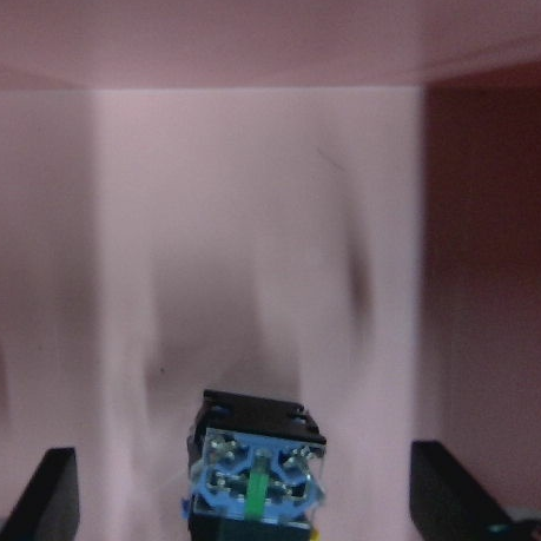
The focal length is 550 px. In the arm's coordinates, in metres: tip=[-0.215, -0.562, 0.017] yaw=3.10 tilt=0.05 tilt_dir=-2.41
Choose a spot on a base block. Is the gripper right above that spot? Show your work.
Base block: pixel (256, 472)
Where the gripper would land: (239, 455)
Offset right in the picture ~ 0.003 m
Offset up in the picture ~ 0.001 m
Picture right, in the arm's axes = (cos(yaw), sin(yaw)) = (cos(3.10), sin(3.10)) = (-0.999, 0.042)
Picture up, in the arm's axes = (-sin(yaw), cos(yaw)) = (-0.042, -0.999)
Move = offset right * picture right + offset up * picture up = 0.003 * (-0.999, 0.042) + 0.001 * (-0.042, -0.999) = (-0.003, -0.001) m
New position = tip + move = (-0.215, -0.562) + (-0.003, -0.001) = (-0.218, -0.563) m
Length of the move = sqrt((-0.003)**2 + (-0.001)**2) = 0.003 m
Lined up (within 0.02 m)? 0.003 < 0.02, so yes
